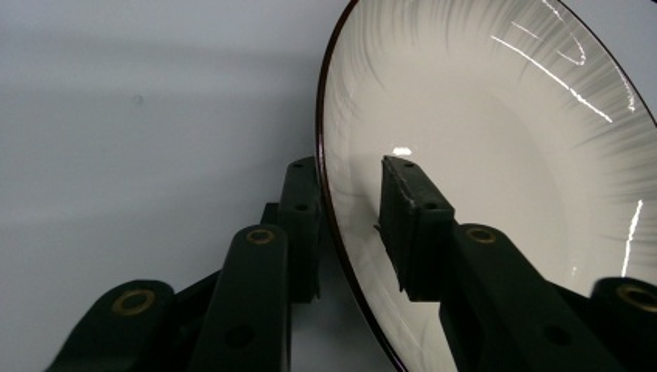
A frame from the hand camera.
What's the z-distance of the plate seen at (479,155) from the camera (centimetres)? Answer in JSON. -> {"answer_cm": 14}
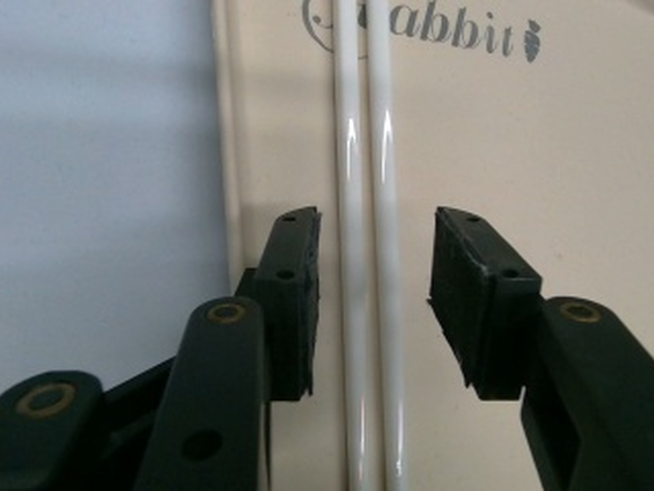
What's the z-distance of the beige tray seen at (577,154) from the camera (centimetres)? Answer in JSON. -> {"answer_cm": 17}
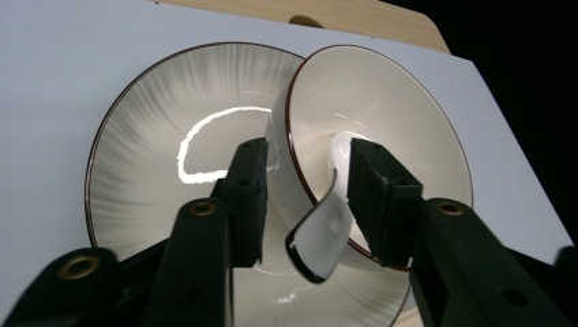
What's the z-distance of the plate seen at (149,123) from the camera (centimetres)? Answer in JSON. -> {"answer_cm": 15}
